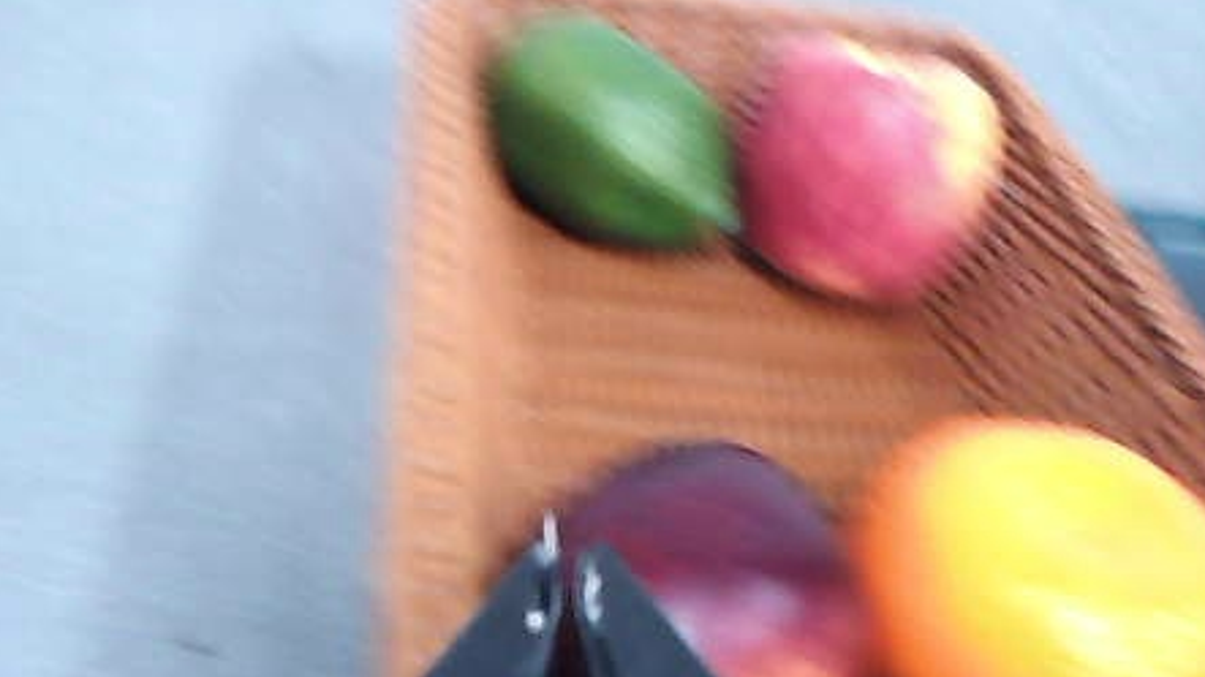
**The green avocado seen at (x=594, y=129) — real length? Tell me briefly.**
Roughly 0.085 m.

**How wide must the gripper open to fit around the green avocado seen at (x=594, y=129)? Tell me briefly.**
Somewhere near 0.057 m.

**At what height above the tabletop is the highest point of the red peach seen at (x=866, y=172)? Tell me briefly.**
It reaches 0.081 m.

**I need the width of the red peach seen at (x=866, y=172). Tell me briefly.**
Best guess: 0.070 m.

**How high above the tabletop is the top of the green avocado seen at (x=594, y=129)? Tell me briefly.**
It reaches 0.066 m.

